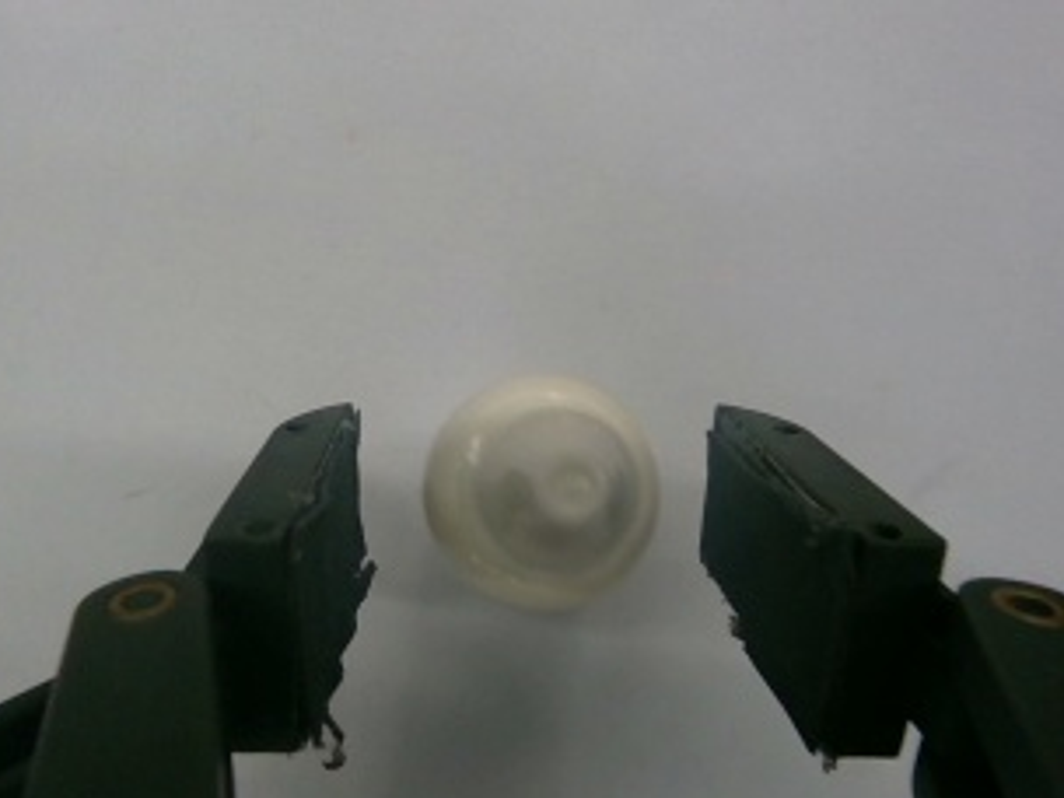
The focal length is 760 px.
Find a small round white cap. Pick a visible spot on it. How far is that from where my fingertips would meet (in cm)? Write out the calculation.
Where the fingertips would meet: pixel (527, 463), depth ≈ 11.2 cm
Small round white cap: pixel (544, 481), depth ≈ 14.8 cm
Forward = object depth - fingertip depth = 14.8 - 11.2 = 3.6 cm
Right of the fingertips ≈ 0.6 cm
Down from the fingertips ≈ 0.6 cm
Straight-line distance = sqrt(forward^2 + right^2 + down^2) = sqrt(3.6^2 + 0.6^2 + 0.6^2) = 3.7 cm
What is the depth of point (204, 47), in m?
0.16
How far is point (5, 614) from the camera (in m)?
0.15
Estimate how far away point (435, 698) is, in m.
0.14
